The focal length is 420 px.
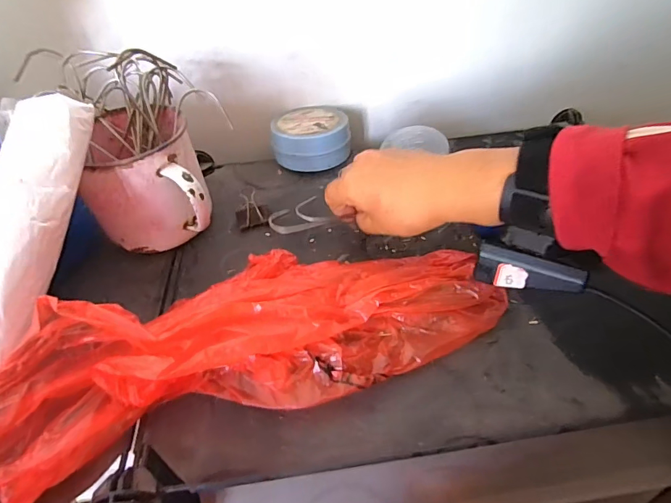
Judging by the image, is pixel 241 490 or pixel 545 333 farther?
pixel 241 490

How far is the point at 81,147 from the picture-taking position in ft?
0.994

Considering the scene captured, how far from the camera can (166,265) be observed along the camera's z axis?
389 mm

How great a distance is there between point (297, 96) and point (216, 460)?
40.7 cm

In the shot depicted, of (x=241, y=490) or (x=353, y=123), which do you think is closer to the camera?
(x=241, y=490)

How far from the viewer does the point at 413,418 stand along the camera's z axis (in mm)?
278

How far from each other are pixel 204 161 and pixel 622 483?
0.560m

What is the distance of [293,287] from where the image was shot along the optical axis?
12.65 inches

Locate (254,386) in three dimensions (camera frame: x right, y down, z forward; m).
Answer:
(-0.055, 0.091, 0.285)

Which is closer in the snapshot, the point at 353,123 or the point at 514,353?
the point at 514,353

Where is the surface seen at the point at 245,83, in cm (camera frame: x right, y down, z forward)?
(-10.6, -20.0, 50.3)

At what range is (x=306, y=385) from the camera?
281 millimetres

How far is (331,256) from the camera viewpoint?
40.0cm

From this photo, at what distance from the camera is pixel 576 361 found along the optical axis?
304 millimetres

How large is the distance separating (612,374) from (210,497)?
0.337 metres

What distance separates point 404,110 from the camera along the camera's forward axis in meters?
0.557

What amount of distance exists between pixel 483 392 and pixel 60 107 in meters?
0.352

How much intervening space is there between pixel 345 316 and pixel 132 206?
20.1 centimetres

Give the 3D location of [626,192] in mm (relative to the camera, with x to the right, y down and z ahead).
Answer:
(151, -30, 215)

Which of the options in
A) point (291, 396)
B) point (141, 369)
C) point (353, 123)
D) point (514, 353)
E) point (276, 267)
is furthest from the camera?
point (353, 123)

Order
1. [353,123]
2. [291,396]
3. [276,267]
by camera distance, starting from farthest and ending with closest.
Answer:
[353,123]
[276,267]
[291,396]

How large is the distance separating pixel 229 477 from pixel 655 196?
279 mm

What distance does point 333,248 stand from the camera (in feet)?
1.345
